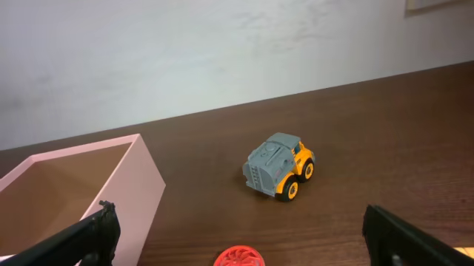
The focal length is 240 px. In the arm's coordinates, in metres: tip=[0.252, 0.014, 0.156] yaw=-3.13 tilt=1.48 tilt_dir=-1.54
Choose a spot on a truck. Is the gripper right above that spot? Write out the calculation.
Truck: at (278, 166)
Going straight down, the gripper lands: below the picture
Gap right in the picture ≈ 0.026 m
Gap up in the picture ≈ 0.161 m
Picture right, in the arm's axes = (cos(yaw), sin(yaw)) = (cos(-3.13), sin(-3.13)) = (-1.000, -0.012)
Picture up, in the arm's axes = (-sin(yaw), cos(yaw)) = (0.012, -1.000)
Move = gap right · picture right + gap up · picture up = 0.026 · (-1.000, -0.012) + 0.161 · (0.012, -1.000) = (-0.024, -0.161) m
New position = tip + move = (0.252, 0.014) + (-0.024, -0.161) = (0.228, -0.147) m
Distance to move = √((-0.024)² + (-0.161)²) = 0.163 m
Lined up (within 0.02 m)? 0.163 ≥ 0.02, so no
